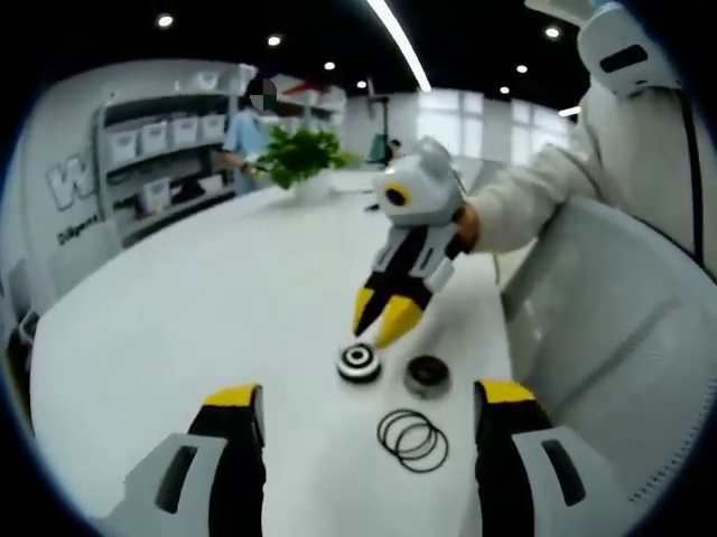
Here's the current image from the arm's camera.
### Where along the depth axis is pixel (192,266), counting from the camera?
about 16.8in

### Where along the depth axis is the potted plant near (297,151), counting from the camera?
about 28.4in

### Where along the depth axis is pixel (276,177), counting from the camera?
about 30.5in

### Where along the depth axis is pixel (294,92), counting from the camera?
about 112.2in

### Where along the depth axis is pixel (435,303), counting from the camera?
about 12.3in

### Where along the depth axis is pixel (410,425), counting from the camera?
about 6.6in

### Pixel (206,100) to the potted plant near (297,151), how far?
about 79.6in

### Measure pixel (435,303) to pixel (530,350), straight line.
about 5.8in

